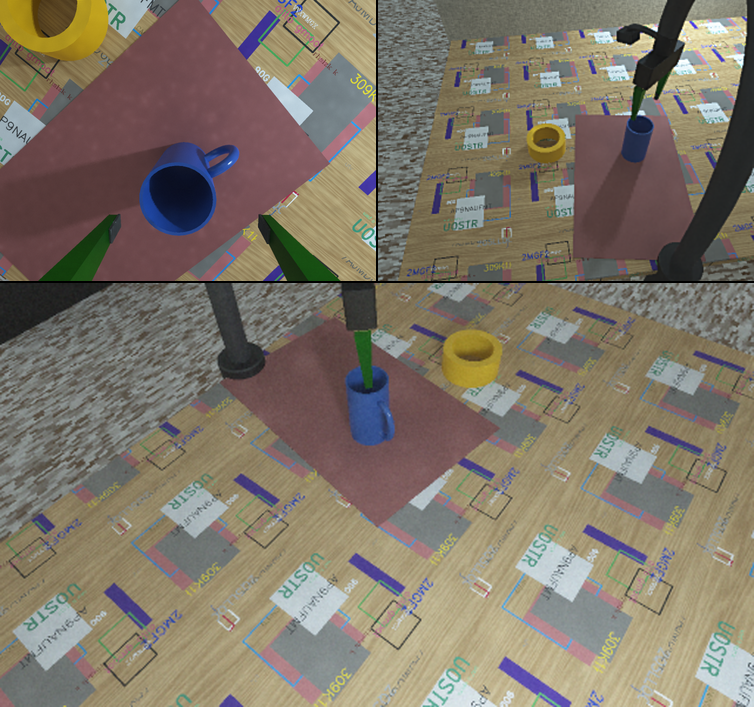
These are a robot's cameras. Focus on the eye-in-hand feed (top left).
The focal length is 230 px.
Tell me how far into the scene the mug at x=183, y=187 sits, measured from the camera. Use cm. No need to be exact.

31

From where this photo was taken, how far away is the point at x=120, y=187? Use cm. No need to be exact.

32

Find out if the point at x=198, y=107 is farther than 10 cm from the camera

yes

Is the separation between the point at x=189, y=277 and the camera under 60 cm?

yes

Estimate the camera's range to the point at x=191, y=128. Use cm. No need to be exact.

31

